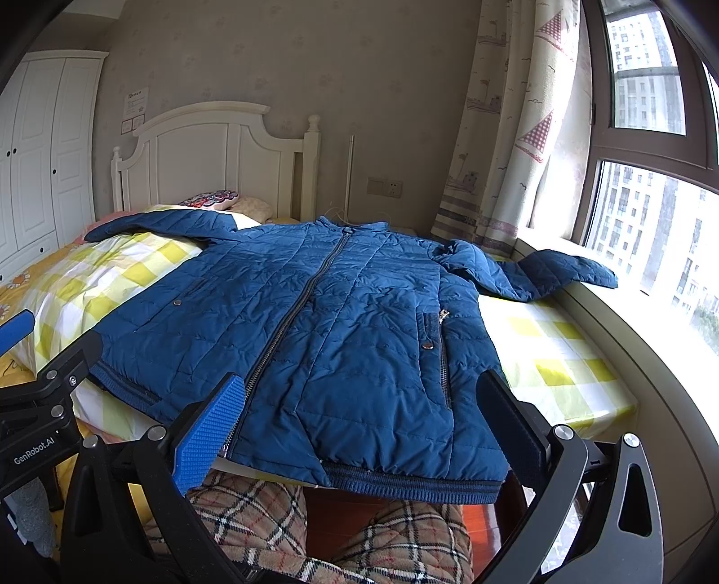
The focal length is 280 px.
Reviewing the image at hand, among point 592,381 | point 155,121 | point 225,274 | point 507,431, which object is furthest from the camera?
point 155,121

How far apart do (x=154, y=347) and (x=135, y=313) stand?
10.2cm

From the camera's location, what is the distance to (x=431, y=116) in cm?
113.8

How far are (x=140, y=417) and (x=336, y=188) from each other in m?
1.336

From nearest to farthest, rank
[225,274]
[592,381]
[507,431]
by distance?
[507,431]
[592,381]
[225,274]

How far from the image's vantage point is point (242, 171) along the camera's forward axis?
127.2cm

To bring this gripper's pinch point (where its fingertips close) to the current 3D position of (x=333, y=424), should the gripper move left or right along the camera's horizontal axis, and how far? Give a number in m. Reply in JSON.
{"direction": "left", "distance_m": 0.023}

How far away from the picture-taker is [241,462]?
0.558 feet

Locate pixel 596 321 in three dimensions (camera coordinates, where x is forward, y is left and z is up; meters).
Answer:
(0.372, -0.430, -0.045)

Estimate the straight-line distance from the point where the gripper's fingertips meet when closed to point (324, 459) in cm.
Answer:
10.6

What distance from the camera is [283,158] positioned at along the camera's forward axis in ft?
4.076

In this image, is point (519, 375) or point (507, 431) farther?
point (519, 375)

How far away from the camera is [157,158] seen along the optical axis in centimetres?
120.5

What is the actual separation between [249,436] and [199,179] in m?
1.588

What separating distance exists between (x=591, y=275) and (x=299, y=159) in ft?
4.309

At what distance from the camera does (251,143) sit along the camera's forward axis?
1202mm

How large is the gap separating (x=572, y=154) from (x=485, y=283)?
812 millimetres

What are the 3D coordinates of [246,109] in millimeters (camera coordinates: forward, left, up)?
(1105, 596, 972)

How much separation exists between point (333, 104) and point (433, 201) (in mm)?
728

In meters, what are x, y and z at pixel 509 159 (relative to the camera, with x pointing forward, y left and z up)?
(0.617, -0.405, 0.378)

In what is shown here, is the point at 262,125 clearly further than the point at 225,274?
Yes

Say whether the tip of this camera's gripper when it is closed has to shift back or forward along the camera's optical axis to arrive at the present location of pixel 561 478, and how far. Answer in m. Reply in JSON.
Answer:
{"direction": "back", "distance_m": 0.085}

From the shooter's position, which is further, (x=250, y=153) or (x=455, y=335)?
(x=250, y=153)

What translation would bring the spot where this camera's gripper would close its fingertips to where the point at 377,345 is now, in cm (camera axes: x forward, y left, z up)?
(16.3, -1.5, -1.4)

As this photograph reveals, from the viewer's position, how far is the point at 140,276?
38.6 cm

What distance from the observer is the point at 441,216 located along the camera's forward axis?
3.673ft

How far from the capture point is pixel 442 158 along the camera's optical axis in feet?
4.064
